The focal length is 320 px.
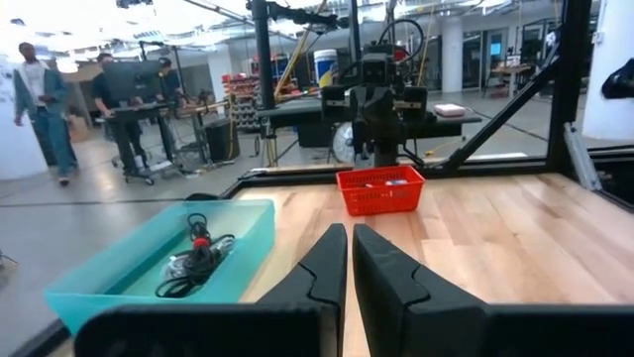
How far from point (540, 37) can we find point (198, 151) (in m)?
4.58

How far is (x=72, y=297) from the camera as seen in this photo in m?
0.33

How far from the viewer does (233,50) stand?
431.7 centimetres

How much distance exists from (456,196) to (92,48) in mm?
5166

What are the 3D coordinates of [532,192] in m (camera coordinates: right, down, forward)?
(0.400, 0.021, 0.598)

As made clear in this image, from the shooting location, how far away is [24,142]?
12.770 ft

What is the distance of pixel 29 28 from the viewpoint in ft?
12.94

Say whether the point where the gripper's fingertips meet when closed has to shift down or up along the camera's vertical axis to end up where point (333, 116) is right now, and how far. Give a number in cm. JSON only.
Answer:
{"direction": "up", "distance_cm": 14.3}

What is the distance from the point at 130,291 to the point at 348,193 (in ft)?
1.18

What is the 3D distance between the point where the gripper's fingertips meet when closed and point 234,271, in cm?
31.3

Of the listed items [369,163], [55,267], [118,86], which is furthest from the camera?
[118,86]

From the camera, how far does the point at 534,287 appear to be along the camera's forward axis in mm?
363

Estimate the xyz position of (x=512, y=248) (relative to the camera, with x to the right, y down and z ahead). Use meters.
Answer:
(0.265, 0.092, 0.437)

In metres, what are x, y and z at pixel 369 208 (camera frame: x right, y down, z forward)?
(0.088, 0.049, 0.575)

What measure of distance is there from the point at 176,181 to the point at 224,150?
0.62 meters

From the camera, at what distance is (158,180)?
3.60 meters

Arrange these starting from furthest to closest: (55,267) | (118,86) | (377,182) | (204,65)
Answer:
(204,65), (118,86), (55,267), (377,182)

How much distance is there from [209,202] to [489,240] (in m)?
0.45

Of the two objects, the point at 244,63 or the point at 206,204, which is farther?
the point at 244,63

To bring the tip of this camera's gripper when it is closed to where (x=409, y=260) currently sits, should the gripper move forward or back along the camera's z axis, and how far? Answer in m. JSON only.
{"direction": "back", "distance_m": 0.033}

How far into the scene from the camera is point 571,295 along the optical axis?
34.6 cm

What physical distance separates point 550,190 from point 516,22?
4553 millimetres

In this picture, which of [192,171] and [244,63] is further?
[244,63]

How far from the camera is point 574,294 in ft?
1.14

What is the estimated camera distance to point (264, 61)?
108.3cm

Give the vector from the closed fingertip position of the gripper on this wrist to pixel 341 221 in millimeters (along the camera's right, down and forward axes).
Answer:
(28, 52, 464)

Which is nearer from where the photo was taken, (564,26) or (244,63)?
(564,26)
